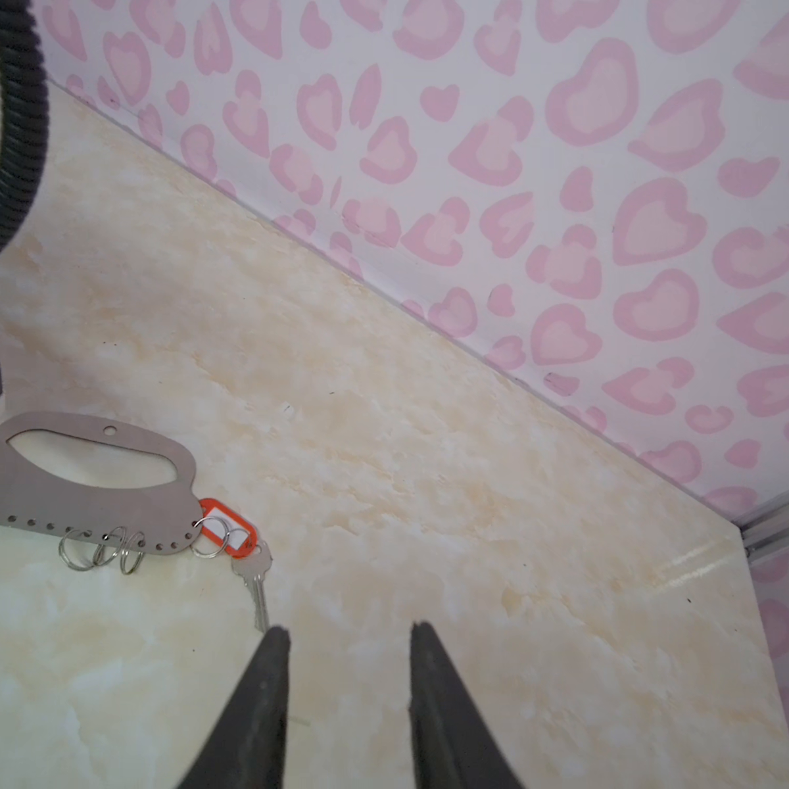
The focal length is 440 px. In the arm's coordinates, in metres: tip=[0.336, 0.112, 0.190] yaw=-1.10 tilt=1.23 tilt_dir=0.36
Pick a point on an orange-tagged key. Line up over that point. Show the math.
Orange-tagged key: at (244, 535)
Where the gripper would land: (229, 757)
Error right in the image ≈ -0.010 m (measured in the arm's xy plane; from this camera angle, the point appears right of the landing spot)
Error up in the image ≈ 0.109 m
Image right, in the arm's axes = (cos(yaw), sin(yaw)) = (cos(-1.10), sin(-1.10)) = (0.454, -0.891)
Image up, in the arm's axes = (-sin(yaw), cos(yaw)) = (0.891, 0.454)
Move = error right × image right + error up × image up = -0.010 × (0.454, -0.891) + 0.109 × (0.891, 0.454) = (0.093, 0.058) m
Target = tip + move = (0.336, 0.112) + (0.093, 0.058) = (0.429, 0.170) m
Length of the move = √(0.093² + 0.058²) = 0.110 m
Lined up before the move (within 0.02 m)? 0.110 ≥ 0.02, so no
